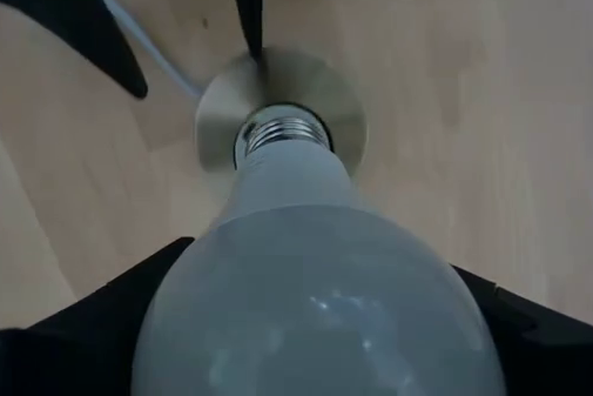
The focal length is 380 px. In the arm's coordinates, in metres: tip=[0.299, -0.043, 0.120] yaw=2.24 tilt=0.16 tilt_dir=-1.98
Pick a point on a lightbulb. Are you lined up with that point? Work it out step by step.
Lightbulb: pixel (310, 279)
Where the gripper would land: (283, 171)
Offset right in the image ≈ 0.002 m
Offset up in the image ≈ 0.017 m, after correcting for the viewing angle (in raw pixels, the point is below the landing spot)
Image right, in the arm's axes = (cos(yaw), sin(yaw)) = (cos(2.24), sin(2.24)) = (-0.620, 0.784)
Image up, in the arm's axes = (-sin(yaw), cos(yaw)) = (-0.784, -0.620)
Move = offset right × image right + offset up × image up = 0.002 × (-0.620, 0.784) + 0.017 × (-0.784, -0.620) = (-0.015, -0.009) m
Target = tip + move = (0.299, -0.043) + (-0.015, -0.009) = (0.284, -0.052) m
Distance to move = √((-0.015)² + (-0.009)²) = 0.017 m
Lined up (within 0.02 m)? 0.017 < 0.02, so yes
